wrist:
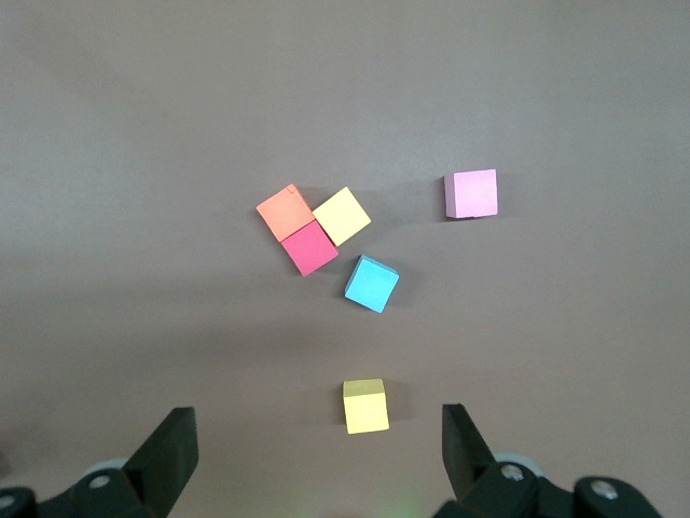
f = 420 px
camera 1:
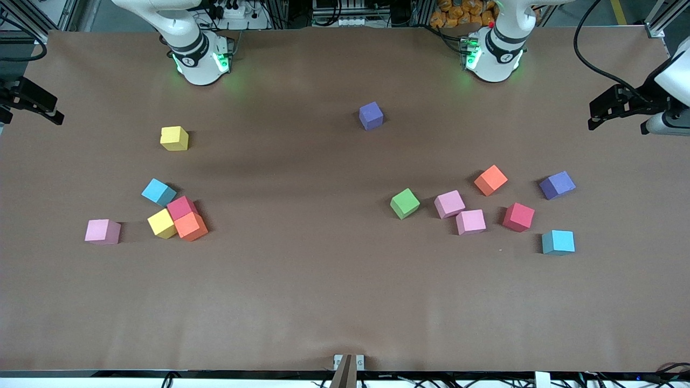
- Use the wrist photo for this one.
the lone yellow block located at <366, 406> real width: 0.065 m.
